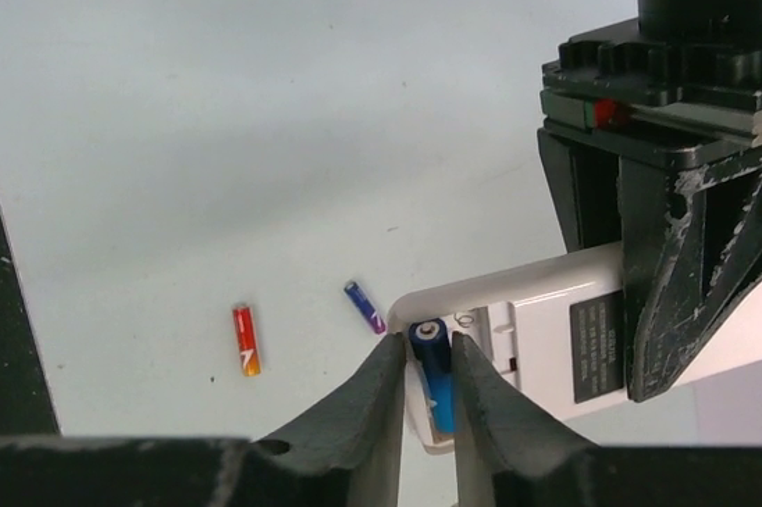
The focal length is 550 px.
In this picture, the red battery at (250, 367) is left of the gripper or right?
left
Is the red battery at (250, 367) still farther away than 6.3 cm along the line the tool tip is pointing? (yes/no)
yes
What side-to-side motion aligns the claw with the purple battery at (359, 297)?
5.0 cm to the left
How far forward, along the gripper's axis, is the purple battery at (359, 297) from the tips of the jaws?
16.2 cm
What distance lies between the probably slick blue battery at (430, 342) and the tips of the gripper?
0.4 cm
